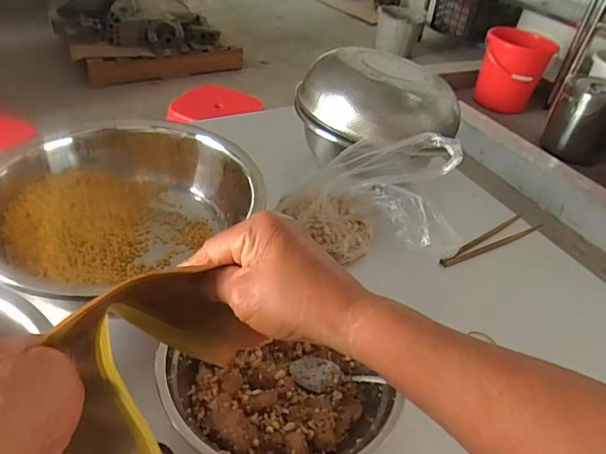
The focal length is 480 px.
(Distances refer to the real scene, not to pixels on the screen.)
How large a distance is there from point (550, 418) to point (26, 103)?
2139 mm

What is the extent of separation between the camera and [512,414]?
0.225 metres

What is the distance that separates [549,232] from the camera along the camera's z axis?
1722 mm

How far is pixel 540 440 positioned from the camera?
220 millimetres

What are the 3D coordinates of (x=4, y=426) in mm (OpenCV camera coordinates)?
(-114, 76, 182)

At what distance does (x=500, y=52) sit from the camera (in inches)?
86.53

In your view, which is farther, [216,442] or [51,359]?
[216,442]

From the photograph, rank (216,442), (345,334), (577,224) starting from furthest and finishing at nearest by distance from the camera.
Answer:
(577,224)
(216,442)
(345,334)

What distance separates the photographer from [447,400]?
23.8 centimetres

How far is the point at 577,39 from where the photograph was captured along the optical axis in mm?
2148

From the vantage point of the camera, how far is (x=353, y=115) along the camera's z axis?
756 mm

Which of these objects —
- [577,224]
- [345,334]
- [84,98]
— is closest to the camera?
[345,334]

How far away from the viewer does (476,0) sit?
2526mm

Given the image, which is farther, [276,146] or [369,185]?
[276,146]

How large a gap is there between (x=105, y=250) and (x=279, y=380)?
0.978 ft

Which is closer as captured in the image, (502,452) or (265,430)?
(502,452)

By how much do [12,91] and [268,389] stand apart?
1870mm

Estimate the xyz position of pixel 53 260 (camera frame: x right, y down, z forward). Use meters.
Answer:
(-0.288, 0.039, 0.550)

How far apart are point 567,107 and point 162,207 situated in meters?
1.827

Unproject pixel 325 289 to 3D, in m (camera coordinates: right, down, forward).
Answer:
(0.012, 0.033, 0.253)

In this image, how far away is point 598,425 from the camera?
213 millimetres

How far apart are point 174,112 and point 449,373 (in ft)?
4.309

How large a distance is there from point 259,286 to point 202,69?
2.198 meters
